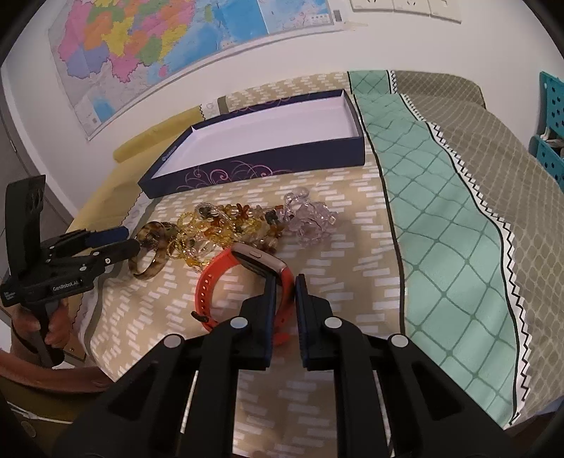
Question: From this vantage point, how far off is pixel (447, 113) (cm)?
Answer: I'd estimate 22.4cm.

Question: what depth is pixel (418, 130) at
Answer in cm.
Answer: Maybe 21.0cm.

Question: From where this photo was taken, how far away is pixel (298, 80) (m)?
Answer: Approximately 0.374m.

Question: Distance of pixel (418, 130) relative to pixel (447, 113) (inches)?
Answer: I get 3.9in.

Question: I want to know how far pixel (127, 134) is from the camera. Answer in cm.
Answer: Its depth is about 52.8cm.

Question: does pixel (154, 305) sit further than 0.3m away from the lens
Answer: no

